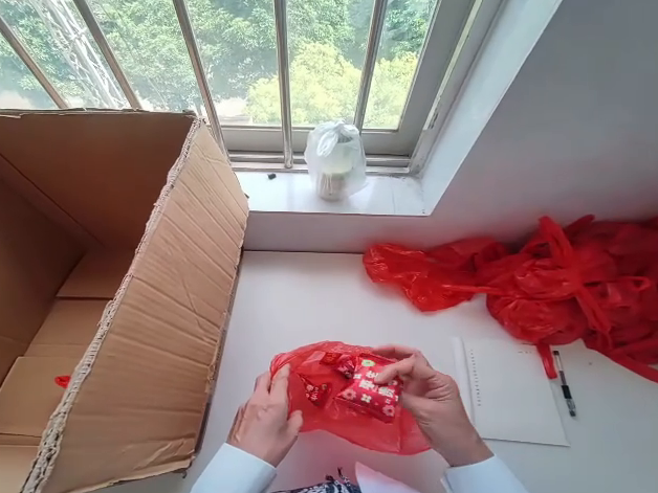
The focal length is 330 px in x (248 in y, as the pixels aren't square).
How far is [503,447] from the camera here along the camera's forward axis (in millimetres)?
485

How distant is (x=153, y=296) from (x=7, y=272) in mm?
443

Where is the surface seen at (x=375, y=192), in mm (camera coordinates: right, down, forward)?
(92, -143, 713)

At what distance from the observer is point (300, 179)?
29.56 inches

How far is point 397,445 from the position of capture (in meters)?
0.42

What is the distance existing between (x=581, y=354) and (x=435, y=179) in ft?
1.77

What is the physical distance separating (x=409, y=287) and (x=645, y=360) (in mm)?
481

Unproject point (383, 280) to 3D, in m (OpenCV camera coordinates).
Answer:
(0.111, 0.094, 0.681)

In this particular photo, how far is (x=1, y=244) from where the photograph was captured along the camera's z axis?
1.644ft

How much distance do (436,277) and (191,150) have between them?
0.56 m

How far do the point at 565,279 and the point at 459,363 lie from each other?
271 mm

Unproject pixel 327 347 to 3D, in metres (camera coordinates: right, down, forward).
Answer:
(-0.002, 0.189, 0.448)

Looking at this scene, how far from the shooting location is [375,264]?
67.2cm

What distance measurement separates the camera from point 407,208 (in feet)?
2.23

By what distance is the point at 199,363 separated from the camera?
33.9 cm

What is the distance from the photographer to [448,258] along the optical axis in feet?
2.45

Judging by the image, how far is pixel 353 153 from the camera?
56.2 cm
